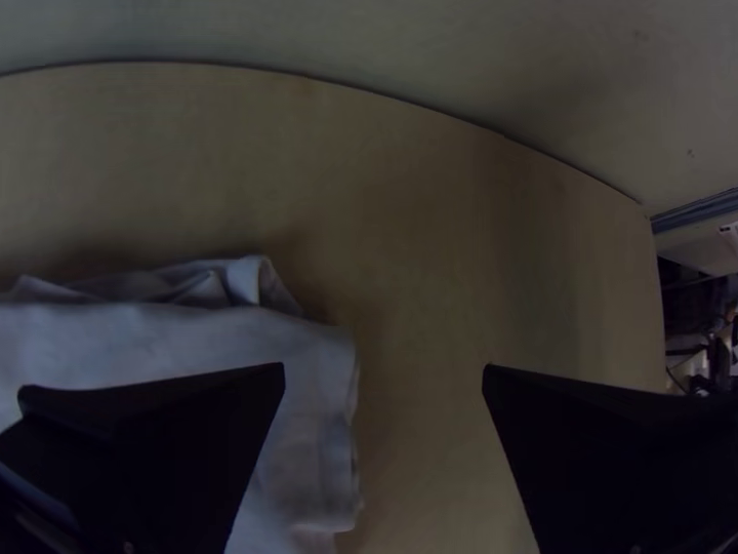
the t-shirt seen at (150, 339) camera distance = 178 mm
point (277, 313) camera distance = 198 mm
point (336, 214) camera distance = 264 mm
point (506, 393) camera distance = 87 mm
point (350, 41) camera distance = 238 mm
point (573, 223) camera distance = 395 mm
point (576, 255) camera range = 382 mm
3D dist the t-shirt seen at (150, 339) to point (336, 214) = 158 mm
